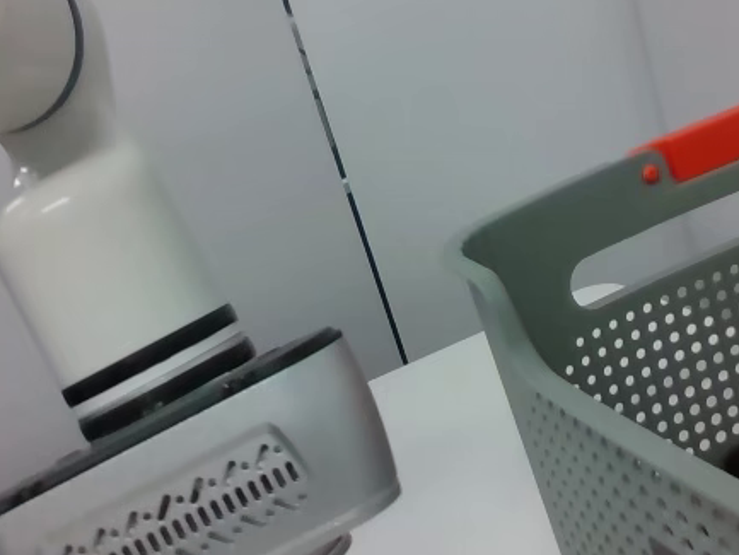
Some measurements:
nearer of the surface at column 355, row 103 and the surface at column 427, row 509:
the surface at column 427, row 509
the surface at column 700, row 221 camera distance:
34 in
farther one between the surface at column 587, row 239 and the surface at column 461, row 108:
the surface at column 461, row 108
less depth (the surface at column 598, row 74 vs the surface at column 494, row 477):
the surface at column 494, row 477
